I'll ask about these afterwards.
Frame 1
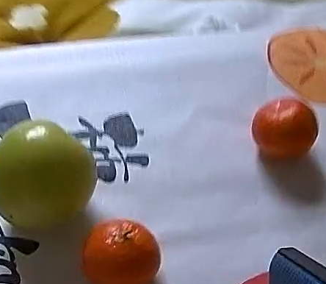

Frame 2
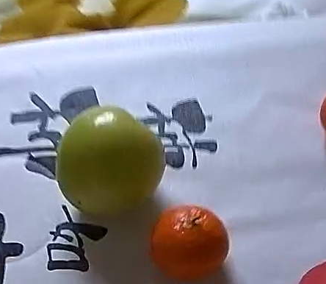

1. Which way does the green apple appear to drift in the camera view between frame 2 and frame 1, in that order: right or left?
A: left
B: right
A
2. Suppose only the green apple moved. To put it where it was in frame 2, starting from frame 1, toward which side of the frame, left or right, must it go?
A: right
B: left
A
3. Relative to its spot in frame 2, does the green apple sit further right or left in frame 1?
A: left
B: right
A
